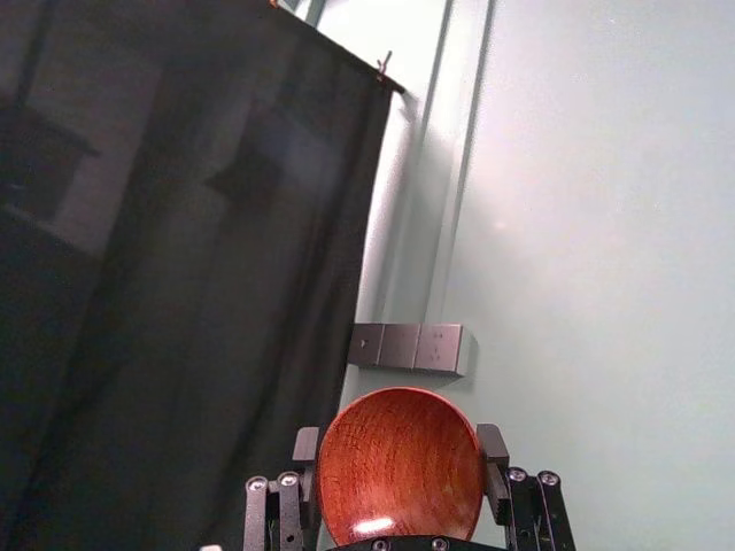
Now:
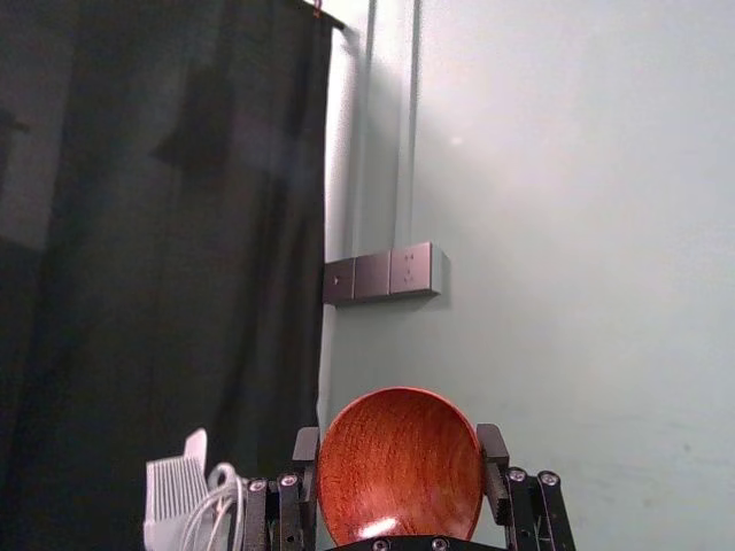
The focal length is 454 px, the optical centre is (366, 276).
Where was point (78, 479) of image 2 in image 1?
[88, 511]
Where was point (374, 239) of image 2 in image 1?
[406, 307]
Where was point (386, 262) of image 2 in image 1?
[414, 335]
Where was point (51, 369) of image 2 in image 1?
[81, 399]
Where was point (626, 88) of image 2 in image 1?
[677, 207]
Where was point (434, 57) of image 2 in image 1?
[488, 138]
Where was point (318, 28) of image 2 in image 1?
[380, 90]
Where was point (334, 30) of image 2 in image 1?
[394, 93]
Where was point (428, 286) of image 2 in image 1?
[454, 368]
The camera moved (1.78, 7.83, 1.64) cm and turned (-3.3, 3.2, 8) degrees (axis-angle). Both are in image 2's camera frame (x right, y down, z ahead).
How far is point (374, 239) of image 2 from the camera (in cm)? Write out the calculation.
Match in image 1: (406, 307)
Lens distortion: small
Without the rotation = (406, 307) rotated by (3.3, -3.2, -8) degrees = (383, 277)
Shift in y = 277 − 239 = 38 px
Pixels from centre = 277 − 276 = 1 px
Depth = (focal length × move down − pixels from centre × move ahead) / shift = (454 × 7.83 − 1 × 1.64) / 38 = (3554.82 − 1.64) / 38 = 3553.18 / 38 = 93.5 cm
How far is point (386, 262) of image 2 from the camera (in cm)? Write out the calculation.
Match in image 1: (414, 335)
Lens distortion: small
Without the rotation = (414, 335) rotated by (3.3, -3.2, -8) degrees = (394, 303)
Shift in y = 303 − 262 = 41 px
Pixels from centre = 303 − 276 = 27 px
Depth = (focal length × move down − pixels from centre × move ahead) / shift = (454 × 7.83 − 27 × 1.64) / 41 = (3554.82 − 44.28) / 41 = 3510.54 / 41 = 85.6 cm
